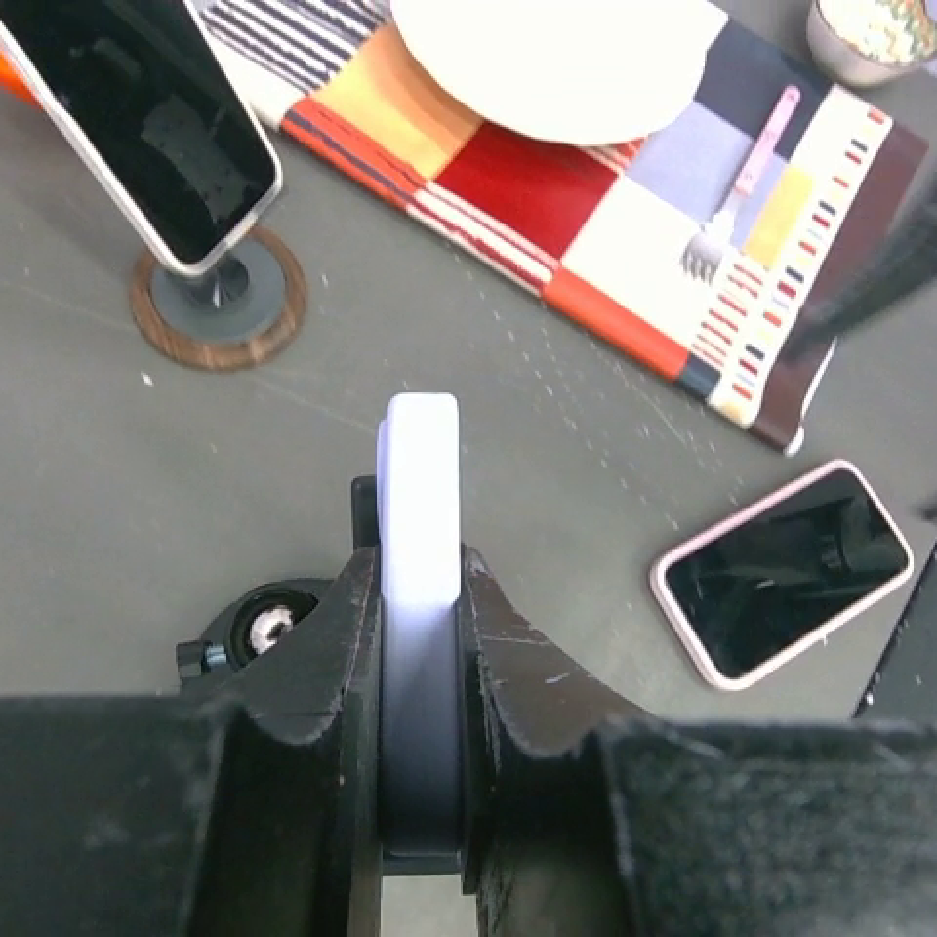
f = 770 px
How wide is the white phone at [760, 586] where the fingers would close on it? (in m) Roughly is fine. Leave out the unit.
0.08
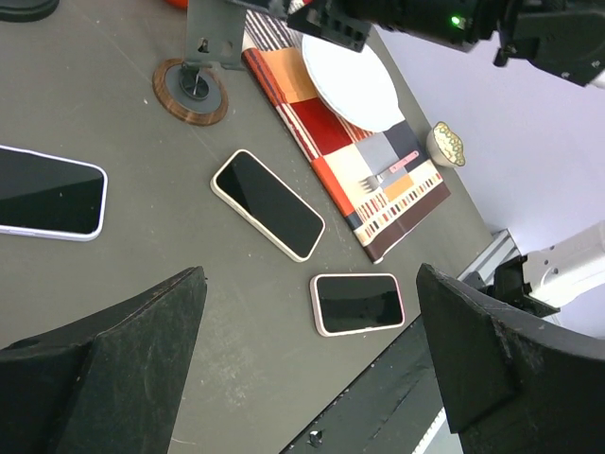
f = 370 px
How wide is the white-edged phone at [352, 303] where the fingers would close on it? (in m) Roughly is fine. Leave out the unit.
0.08
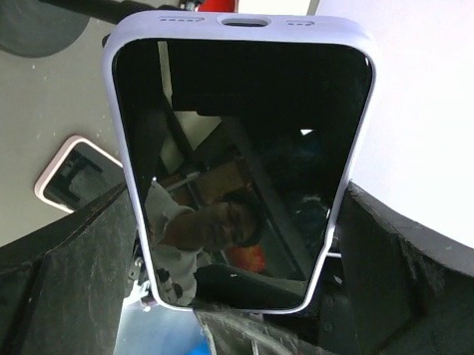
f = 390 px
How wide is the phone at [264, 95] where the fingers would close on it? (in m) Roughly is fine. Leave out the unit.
0.07
